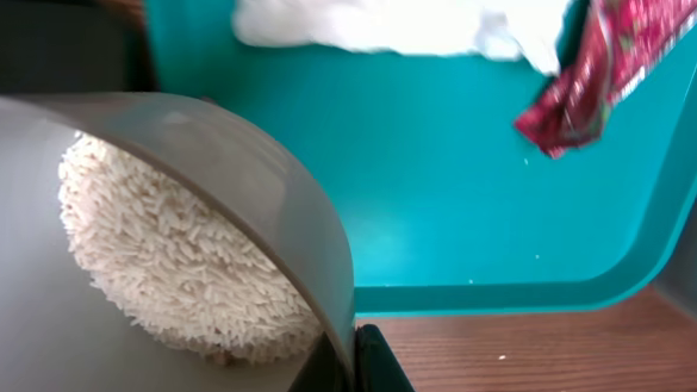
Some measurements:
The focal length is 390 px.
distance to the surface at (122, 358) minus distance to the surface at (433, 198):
-4.3 inches
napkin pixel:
(363, 18)
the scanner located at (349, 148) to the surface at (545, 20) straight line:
Not in view
